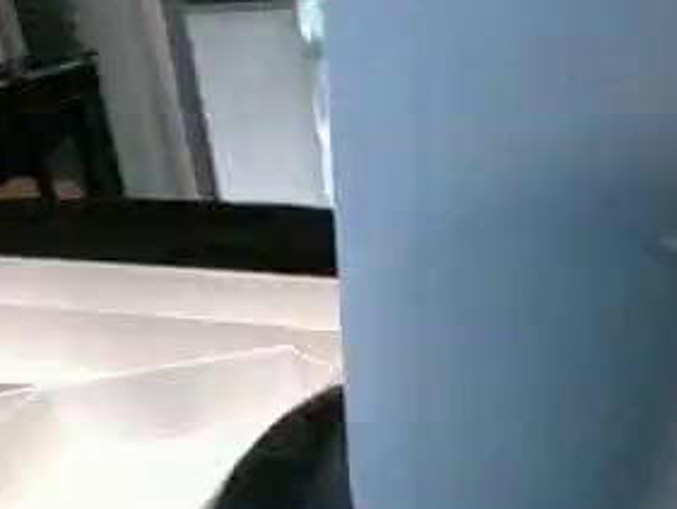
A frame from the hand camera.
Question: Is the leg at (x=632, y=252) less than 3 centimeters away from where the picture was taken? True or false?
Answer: false

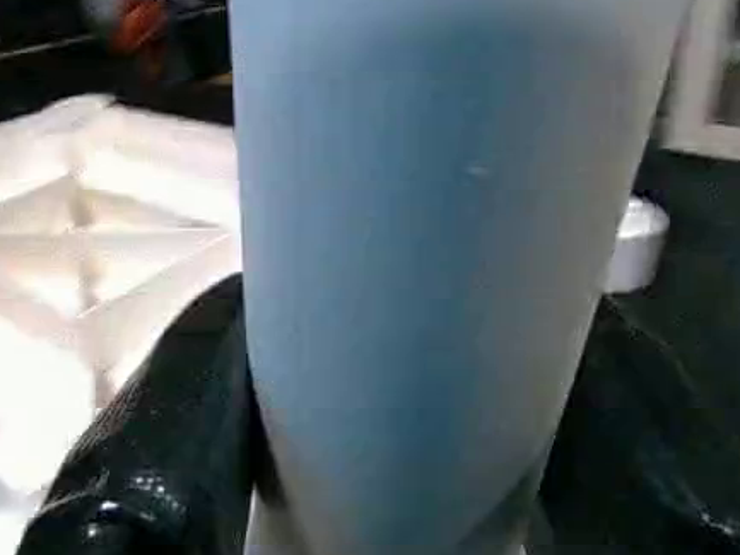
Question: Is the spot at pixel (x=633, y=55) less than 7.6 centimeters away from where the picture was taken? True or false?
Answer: true

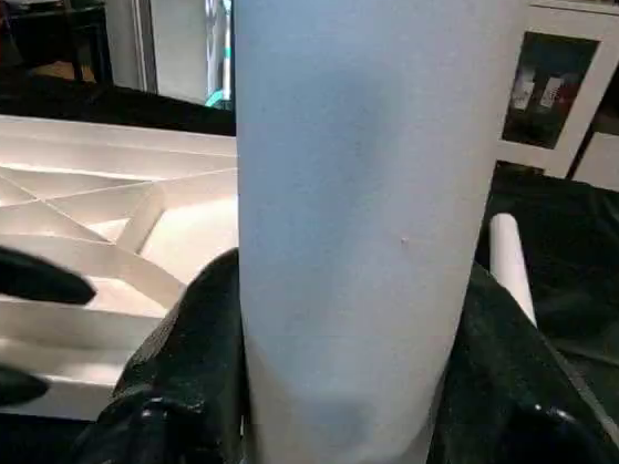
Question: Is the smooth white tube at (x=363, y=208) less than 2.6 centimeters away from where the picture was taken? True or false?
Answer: false

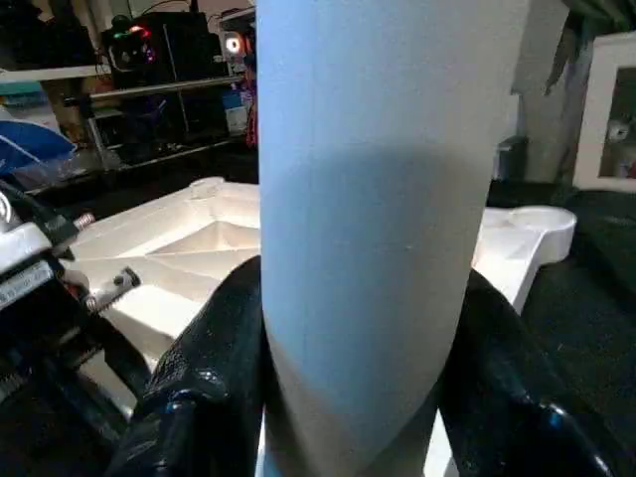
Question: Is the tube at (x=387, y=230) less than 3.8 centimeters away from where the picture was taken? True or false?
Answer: false

